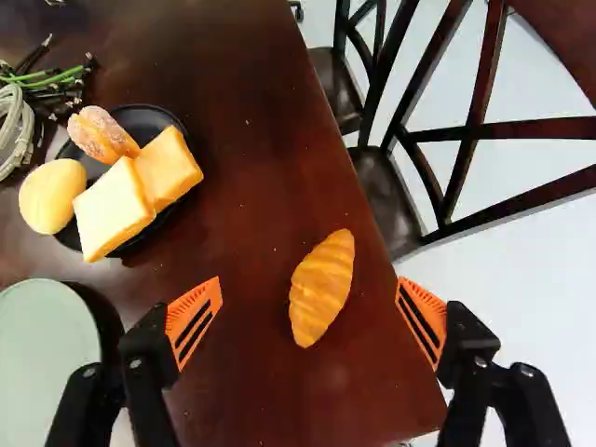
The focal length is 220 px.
**Question:** what is distance of the surface at column 160, row 195 to the camera
**Answer:** 29.7 centimeters

**Question:** Give me the range from the camera to the black plate at pixel column 150, row 115.
**Answer:** 36.3 centimeters

**Question:** I'm trying to tell which is farther from the camera, the surface at column 512, row 300 or the croissant at pixel column 323, row 288.
**Answer:** The surface at column 512, row 300

**Question:** Estimate depth: the surface at column 193, row 377.
**Answer:** 26.8 centimeters

